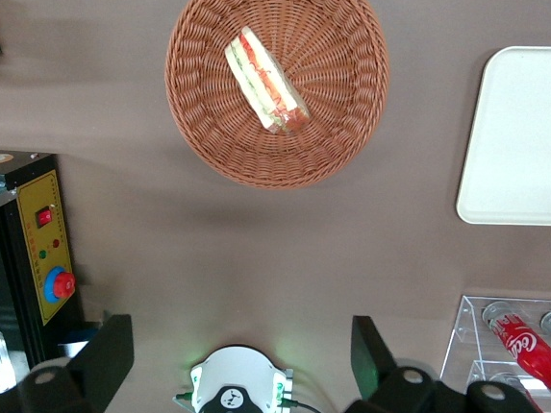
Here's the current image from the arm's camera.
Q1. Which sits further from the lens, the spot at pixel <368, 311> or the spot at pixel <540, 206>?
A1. It's the spot at pixel <368, 311>.

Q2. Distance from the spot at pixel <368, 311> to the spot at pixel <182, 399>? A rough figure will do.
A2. It comes to 419 mm.

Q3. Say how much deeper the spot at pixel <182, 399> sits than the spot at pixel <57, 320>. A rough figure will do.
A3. The gap is 133 mm.

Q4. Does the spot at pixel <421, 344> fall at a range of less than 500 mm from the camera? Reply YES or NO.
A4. NO

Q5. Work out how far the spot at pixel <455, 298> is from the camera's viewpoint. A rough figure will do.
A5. Close to 669 mm.

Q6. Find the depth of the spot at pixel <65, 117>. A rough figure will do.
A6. 570 mm.

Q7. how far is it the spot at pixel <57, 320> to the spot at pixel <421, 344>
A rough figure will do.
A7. Best guess: 656 mm.

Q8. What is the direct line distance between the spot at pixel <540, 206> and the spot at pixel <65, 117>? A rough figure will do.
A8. Somewhere around 761 mm.

